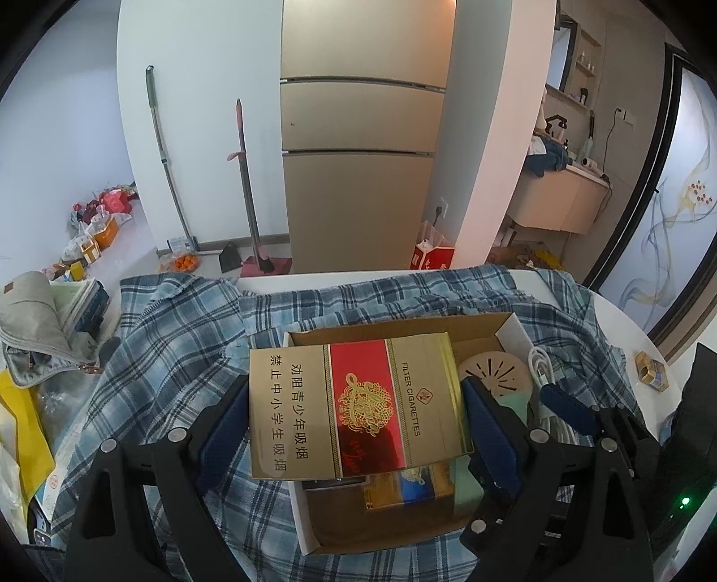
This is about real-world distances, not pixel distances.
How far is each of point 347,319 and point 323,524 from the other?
201mm

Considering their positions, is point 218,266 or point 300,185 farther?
point 218,266

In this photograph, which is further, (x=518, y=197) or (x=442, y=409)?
(x=518, y=197)

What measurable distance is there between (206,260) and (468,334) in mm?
1594

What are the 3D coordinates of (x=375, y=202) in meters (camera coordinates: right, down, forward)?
(0.061, -0.363, 0.958)

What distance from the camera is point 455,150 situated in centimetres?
112.3

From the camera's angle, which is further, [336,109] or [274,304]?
[336,109]

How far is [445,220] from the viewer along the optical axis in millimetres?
1336

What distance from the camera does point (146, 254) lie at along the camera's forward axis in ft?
4.844

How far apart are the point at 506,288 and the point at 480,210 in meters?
0.937

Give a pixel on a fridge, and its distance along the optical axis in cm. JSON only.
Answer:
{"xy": [358, 134], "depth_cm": 76.2}

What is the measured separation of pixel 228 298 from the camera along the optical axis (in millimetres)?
299

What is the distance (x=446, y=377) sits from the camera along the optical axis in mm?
108

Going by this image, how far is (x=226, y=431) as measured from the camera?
79 mm

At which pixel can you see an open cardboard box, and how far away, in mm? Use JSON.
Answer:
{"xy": [403, 324], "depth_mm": 256}

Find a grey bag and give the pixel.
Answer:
(35, 323)

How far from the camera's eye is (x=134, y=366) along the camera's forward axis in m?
0.197

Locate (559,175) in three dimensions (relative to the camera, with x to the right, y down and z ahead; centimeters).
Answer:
(98.6, -62.5, 98.0)

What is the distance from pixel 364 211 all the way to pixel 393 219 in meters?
0.125

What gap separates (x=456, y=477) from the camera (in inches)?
6.36
